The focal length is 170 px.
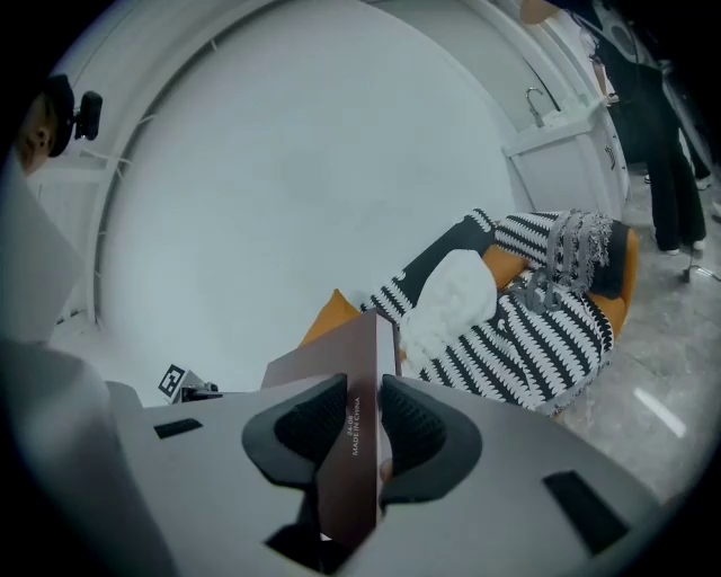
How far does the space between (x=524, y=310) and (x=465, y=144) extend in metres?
0.862

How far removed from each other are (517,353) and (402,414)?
535 mm

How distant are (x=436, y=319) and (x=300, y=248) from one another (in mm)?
683

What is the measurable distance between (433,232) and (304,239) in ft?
2.014

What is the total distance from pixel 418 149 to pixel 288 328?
111.5 centimetres

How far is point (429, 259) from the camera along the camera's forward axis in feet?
2.477

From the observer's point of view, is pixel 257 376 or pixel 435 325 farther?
pixel 257 376

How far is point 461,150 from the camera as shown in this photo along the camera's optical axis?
66.4 centimetres

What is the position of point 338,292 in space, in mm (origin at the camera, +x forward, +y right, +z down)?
(740, -120, 6)

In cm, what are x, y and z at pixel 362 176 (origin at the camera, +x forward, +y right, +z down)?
(68.5, -1.7, -52.1)

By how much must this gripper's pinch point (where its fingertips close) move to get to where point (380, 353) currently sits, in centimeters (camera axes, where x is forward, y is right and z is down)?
(1.0, 1.7, -0.9)

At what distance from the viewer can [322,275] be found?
79.3cm

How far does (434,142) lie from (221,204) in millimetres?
1086

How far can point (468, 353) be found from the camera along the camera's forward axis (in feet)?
1.732

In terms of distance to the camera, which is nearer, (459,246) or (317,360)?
(317,360)

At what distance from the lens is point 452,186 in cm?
71.8

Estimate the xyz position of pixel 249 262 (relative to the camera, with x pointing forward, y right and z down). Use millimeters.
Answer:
(731, -569, -143)

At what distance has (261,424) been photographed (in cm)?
5.0

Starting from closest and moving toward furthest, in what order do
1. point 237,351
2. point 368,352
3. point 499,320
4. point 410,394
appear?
point 410,394, point 368,352, point 499,320, point 237,351

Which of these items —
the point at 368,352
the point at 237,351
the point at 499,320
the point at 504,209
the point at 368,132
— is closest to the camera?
the point at 368,352

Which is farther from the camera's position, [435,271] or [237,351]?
[237,351]

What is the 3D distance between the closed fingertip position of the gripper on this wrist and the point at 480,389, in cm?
51.8

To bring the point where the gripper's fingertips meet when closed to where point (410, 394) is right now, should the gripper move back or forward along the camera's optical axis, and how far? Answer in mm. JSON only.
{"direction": "back", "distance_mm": 28}

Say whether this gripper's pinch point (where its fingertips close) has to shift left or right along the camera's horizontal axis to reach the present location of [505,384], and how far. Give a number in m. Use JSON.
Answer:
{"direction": "right", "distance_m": 0.396}

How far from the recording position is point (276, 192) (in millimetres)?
661

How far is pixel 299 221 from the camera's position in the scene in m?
0.713

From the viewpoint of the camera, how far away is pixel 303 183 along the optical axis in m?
0.667
